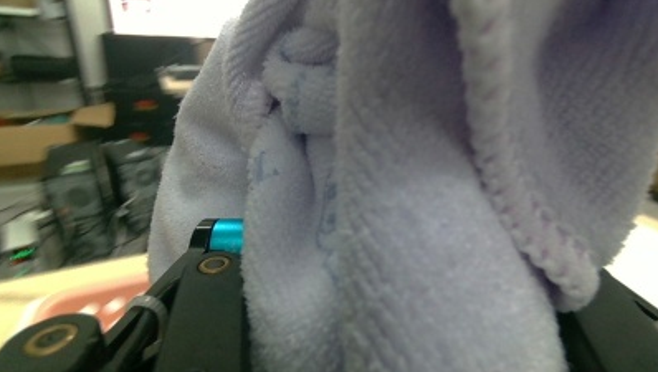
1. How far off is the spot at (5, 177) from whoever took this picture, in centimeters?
approximately 206.4 cm
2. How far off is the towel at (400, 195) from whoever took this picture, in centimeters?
approximately 5.2 cm
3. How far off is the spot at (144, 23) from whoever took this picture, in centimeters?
approximately 204.9 cm
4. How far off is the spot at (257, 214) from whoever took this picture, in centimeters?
approximately 7.0 cm
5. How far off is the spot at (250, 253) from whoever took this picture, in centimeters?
approximately 7.0 cm
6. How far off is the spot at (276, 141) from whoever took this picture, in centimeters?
approximately 7.5 cm
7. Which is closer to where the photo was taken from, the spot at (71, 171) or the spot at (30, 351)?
the spot at (30, 351)
